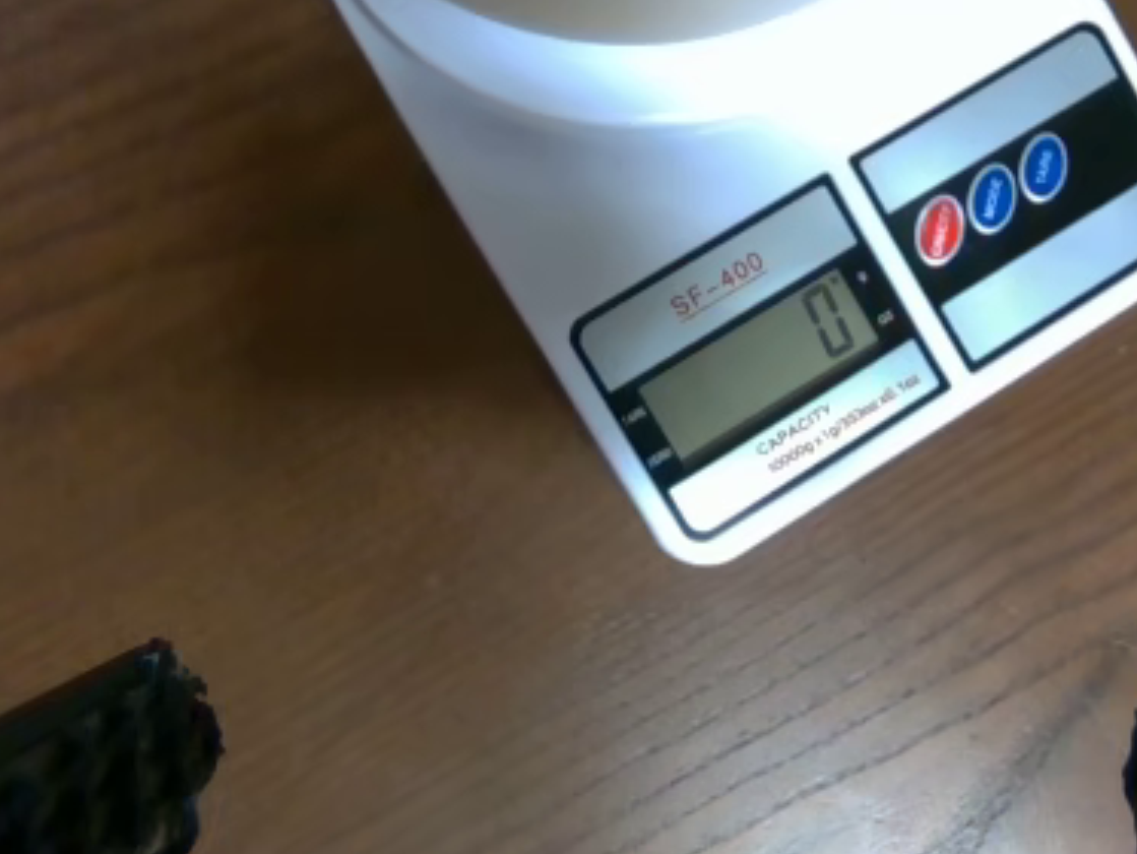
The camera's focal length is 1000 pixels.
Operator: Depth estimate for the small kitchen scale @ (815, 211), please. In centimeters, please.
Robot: 21.7 centimeters
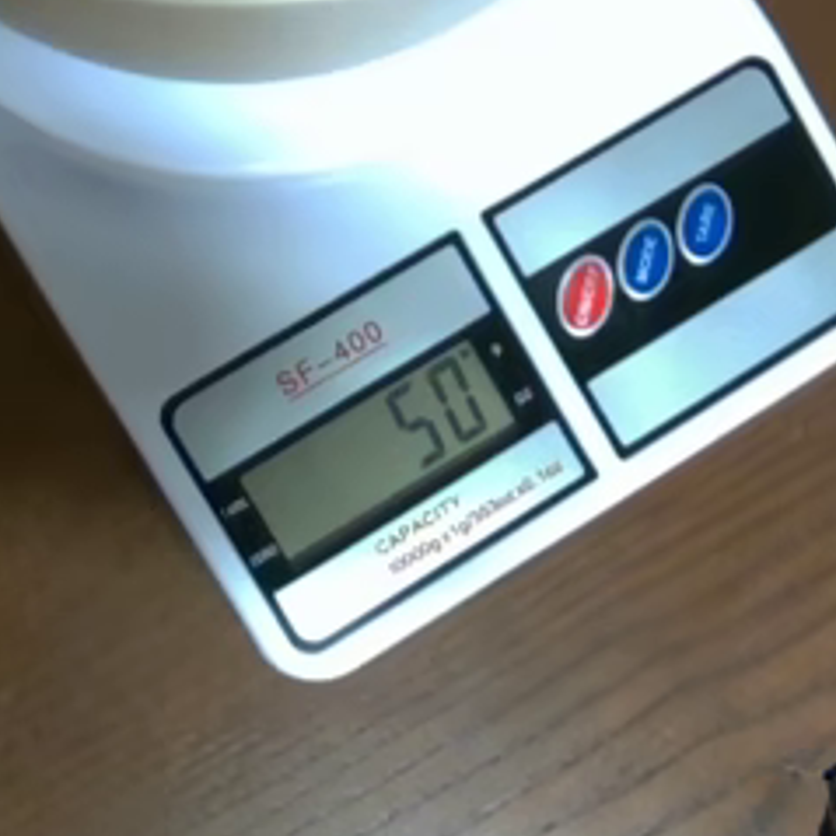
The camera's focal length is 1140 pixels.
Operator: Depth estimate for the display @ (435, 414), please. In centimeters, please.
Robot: 21.7 centimeters
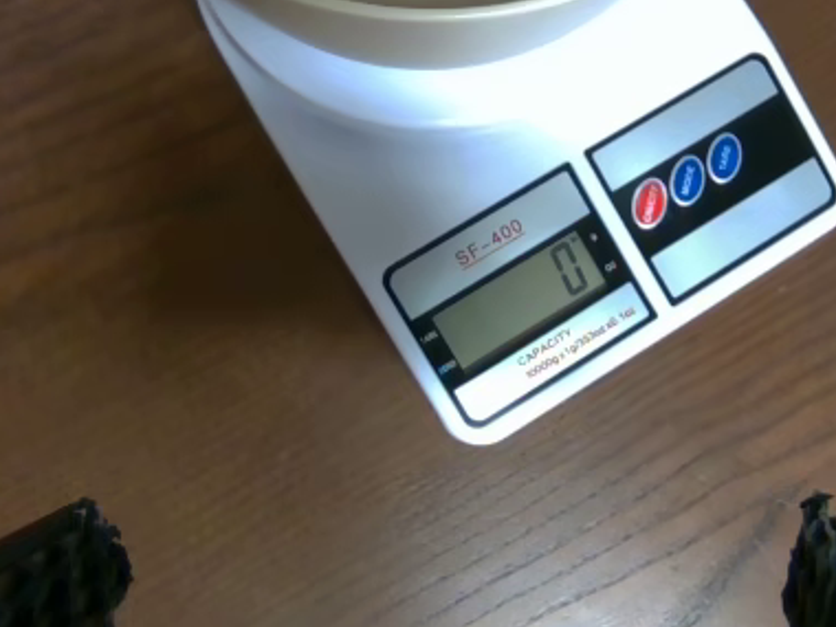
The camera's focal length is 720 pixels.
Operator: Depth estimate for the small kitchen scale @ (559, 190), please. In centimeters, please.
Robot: 21.7 centimeters
